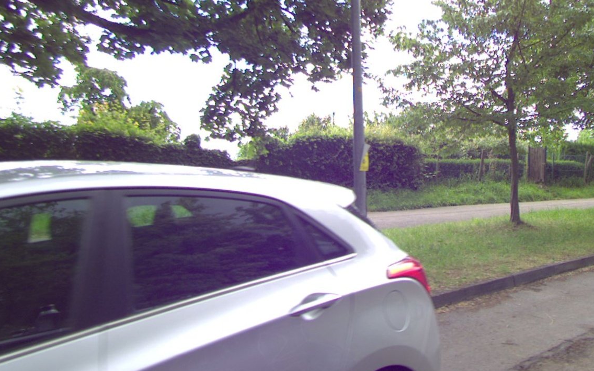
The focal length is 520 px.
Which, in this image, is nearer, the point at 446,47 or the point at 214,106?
the point at 214,106

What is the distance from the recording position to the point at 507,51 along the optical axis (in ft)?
32.8

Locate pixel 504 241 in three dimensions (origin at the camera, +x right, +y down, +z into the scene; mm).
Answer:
(3376, 882, 8271)

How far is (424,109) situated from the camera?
1080 centimetres

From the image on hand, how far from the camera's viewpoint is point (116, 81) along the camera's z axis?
23726 millimetres

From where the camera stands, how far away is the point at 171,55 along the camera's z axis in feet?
18.1

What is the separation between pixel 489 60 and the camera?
393 inches

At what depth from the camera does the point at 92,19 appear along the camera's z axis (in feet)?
18.4

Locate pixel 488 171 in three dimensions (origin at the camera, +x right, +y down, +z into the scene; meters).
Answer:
(8.28, -0.58, 21.92)

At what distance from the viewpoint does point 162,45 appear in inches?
222

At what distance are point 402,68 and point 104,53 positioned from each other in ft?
21.5

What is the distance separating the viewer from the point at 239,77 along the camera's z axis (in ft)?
26.2

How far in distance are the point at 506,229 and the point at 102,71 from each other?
18.5 metres

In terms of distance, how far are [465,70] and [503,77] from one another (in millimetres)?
711

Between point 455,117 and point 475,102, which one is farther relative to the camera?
point 455,117

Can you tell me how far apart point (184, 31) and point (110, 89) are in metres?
18.0

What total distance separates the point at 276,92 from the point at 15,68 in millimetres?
3444

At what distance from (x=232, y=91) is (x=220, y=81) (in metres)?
0.26

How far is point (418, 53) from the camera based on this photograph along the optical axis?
11.7 meters

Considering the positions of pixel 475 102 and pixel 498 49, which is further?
pixel 498 49

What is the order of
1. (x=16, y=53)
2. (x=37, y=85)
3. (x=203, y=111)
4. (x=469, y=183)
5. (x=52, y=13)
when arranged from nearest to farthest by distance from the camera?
1. (x=52, y=13)
2. (x=16, y=53)
3. (x=37, y=85)
4. (x=203, y=111)
5. (x=469, y=183)

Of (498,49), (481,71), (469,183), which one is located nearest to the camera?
(481,71)

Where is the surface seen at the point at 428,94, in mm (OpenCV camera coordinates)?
(2505, -1665, 9621)
